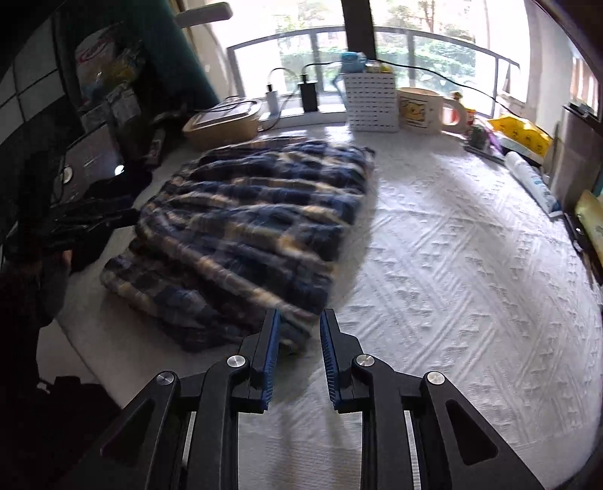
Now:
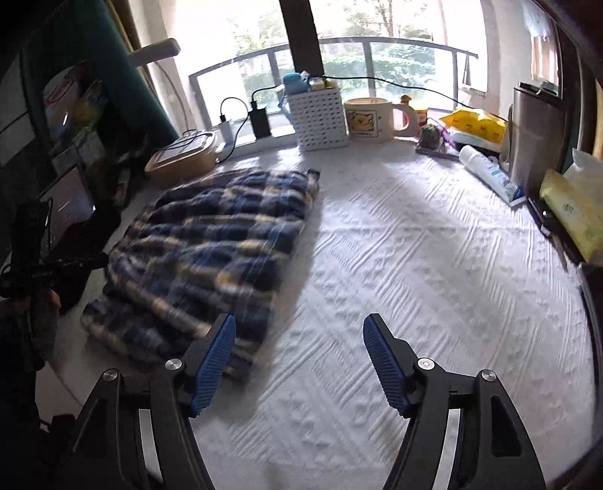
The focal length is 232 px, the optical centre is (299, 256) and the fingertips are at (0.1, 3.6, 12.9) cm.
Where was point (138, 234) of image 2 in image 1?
[177, 190]
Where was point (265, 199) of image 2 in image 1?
[325, 168]
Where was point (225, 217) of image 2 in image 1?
[282, 180]
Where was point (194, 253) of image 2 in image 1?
[250, 212]
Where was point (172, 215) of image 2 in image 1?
[217, 174]
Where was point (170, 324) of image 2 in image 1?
[219, 285]
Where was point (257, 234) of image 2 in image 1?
[321, 200]
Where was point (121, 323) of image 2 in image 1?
[153, 282]
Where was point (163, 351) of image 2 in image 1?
[206, 316]
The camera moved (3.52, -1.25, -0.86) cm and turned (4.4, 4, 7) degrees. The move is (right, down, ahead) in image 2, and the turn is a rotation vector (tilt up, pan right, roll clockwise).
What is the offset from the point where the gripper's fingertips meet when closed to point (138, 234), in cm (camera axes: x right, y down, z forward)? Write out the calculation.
Same point in image 1: (177, 190)
Lens distortion: too large to triangulate
Depth ≈ 24.2 cm
Right of the camera ≈ -20.4 cm
Down from the camera ≈ -2.9 cm
From the fingertips = (right, down, depth) - fingertips = (-20.4, -2.9, 24.2) - (0.1, 3.6, 12.9) = (-20.5, -6.5, 11.3) cm
Would the fingertips close on that exact spot? no
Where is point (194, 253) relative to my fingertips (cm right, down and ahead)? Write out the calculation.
Same point in image 1: (250, 212)
Lens distortion: too large to triangulate
Depth ≈ 18.4 cm
Right of the camera ≈ -9.0 cm
Down from the camera ≈ -0.3 cm
From the fingertips = (right, down, depth) - fingertips = (-9.0, -0.3, 18.4) - (0.1, 3.6, 12.9) = (-9.1, -3.9, 5.5) cm
Would the fingertips close on that exact spot? no
